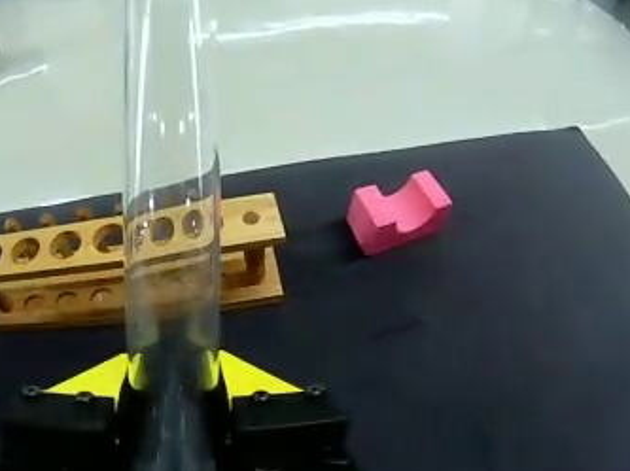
The real-world distance between the spot at (362, 93) and the spot at (19, 305) is approximately 192.9 cm.
The real-world distance between the spot at (74, 27) and the spot at (93, 163) is approximately 174.8 cm.
The real-world distance between the spot at (313, 246) and the spot at (44, 328) is approximately 22.6 cm.
The image puts the spot at (74, 27) at a depth of 232.4 cm.
The spot at (19, 305) lies at roughly 24.8 cm from the camera.
